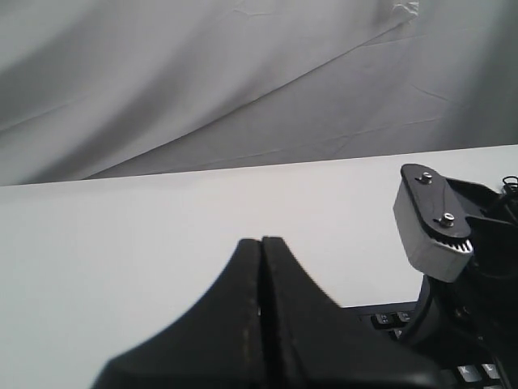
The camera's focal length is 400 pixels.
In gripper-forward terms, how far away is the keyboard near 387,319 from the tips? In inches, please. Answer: About 6.2 inches, forward only.
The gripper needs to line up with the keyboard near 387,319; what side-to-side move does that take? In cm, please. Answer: For the keyboard near 387,319: 10.1 centimeters to the right.
